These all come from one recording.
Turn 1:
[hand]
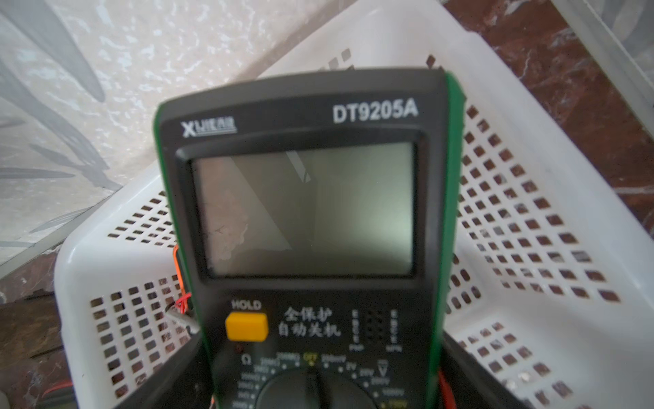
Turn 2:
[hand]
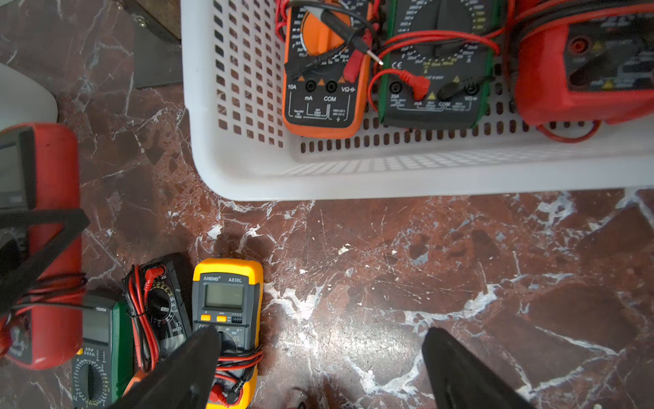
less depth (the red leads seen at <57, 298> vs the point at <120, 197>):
The red leads seen at <57, 298>
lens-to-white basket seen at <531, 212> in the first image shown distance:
0.137 meters
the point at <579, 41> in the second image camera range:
0.141 meters
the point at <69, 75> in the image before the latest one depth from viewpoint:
0.200 meters
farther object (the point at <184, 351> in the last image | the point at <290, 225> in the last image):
The point at <290, 225> in the last image
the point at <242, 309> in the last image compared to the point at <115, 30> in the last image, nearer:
The point at <242, 309> in the last image
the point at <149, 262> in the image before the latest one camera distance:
0.232 meters
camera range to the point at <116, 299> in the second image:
0.298 meters
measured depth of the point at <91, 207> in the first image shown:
0.361 meters
